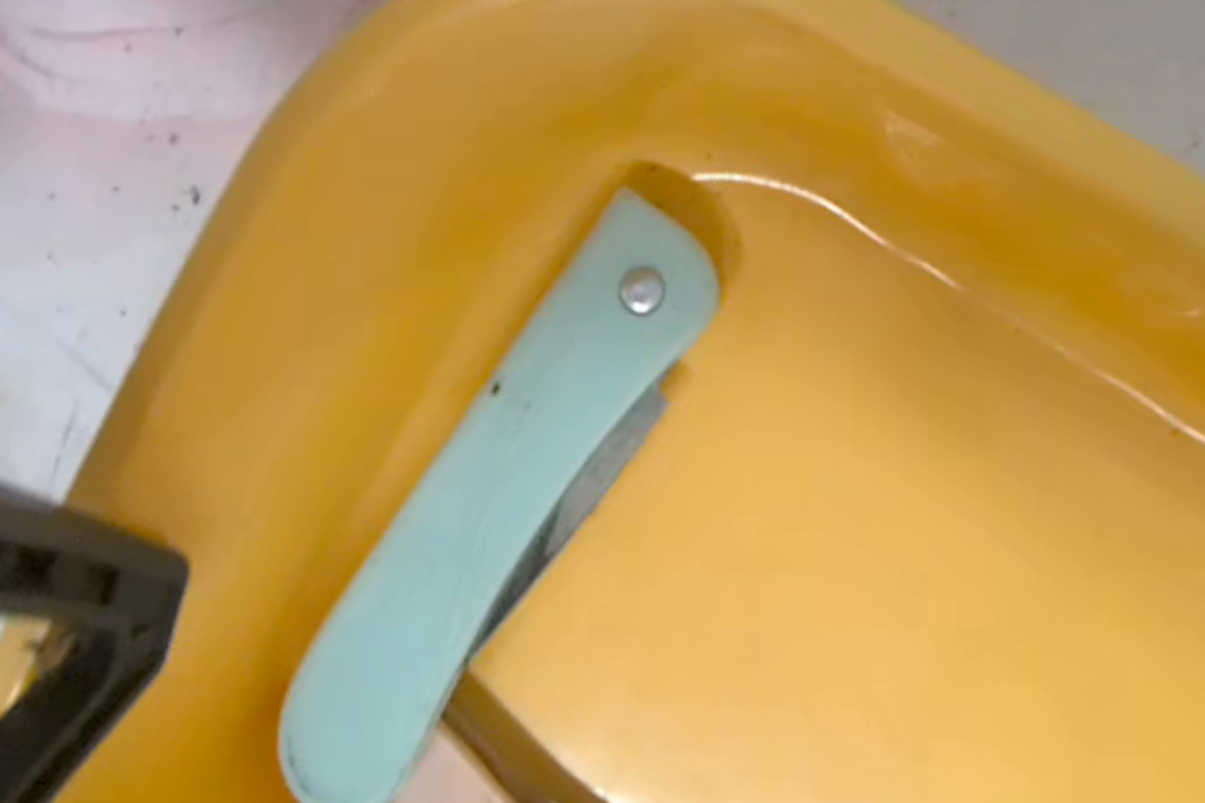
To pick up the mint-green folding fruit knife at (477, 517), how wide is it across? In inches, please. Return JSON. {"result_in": 0.8}
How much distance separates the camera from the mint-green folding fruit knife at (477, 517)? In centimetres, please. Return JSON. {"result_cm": 17.6}
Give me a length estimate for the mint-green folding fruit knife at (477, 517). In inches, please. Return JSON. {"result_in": 3.9}
